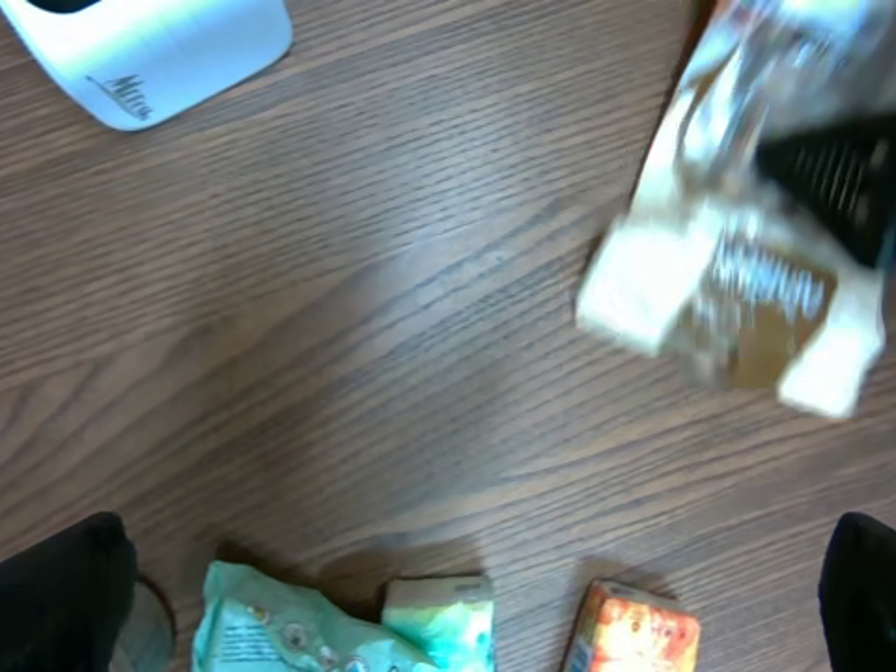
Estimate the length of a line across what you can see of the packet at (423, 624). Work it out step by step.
Physical span ≈ 4.9 cm
Endpoints: (383, 624), (491, 624)
Span in the image = 491 - 383 = 108 px
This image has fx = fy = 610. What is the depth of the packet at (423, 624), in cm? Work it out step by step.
Depth = focal length × physical span / span in the image = 610 × 4.9 / 108 = 27.7 cm
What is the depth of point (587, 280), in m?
0.299
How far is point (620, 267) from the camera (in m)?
0.296
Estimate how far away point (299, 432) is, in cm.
29.0
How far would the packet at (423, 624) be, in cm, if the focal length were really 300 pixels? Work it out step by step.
Depth = focal length × physical span / span in the image = 300 × 4.9 / 108 = 13.6 cm
